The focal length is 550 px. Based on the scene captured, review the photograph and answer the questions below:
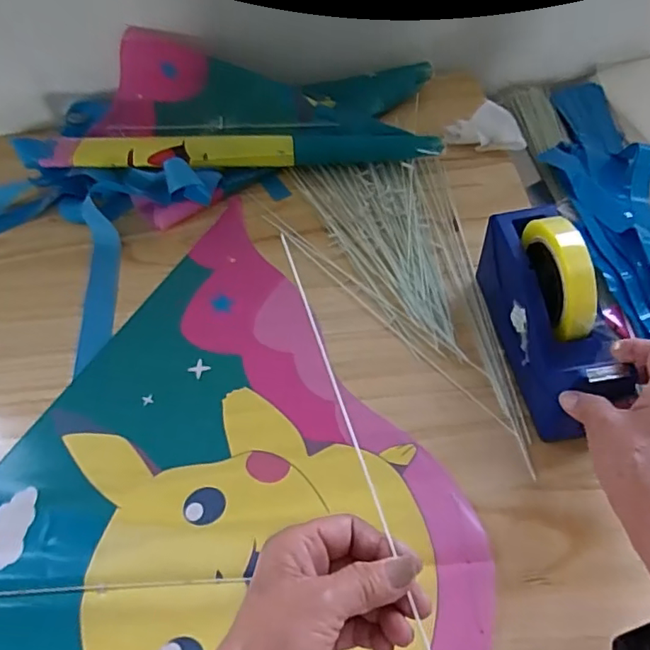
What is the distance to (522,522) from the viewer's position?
1.496 feet

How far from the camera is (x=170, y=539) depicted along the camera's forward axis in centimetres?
48.3

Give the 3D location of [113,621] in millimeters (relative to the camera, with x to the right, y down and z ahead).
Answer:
(-171, 240, 449)

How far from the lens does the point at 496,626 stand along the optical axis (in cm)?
41.7

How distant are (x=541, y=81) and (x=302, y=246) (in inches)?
20.33

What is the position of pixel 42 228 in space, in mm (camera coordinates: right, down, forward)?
(-370, -127, 727)

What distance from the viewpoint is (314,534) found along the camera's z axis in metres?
0.32

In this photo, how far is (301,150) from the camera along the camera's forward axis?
73.8cm

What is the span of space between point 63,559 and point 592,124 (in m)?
0.86

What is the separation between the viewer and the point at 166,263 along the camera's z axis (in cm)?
67.4

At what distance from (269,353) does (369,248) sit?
17.2 centimetres

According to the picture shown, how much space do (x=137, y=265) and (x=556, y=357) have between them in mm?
481

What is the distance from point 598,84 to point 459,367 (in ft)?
1.95

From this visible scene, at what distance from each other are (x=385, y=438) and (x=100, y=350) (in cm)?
32.4

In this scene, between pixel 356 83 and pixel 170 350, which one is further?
pixel 356 83

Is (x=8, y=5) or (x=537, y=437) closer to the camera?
(x=537, y=437)

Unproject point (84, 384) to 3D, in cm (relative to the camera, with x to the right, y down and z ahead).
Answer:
(-25.2, 6.2, 58.3)

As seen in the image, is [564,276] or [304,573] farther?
[564,276]

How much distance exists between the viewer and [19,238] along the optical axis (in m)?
0.71

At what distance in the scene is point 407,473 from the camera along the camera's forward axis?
495mm

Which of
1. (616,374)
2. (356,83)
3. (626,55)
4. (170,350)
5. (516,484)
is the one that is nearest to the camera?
(616,374)

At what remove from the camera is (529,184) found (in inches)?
30.61

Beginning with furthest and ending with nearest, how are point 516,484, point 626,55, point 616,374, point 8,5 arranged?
point 8,5 > point 626,55 > point 516,484 > point 616,374
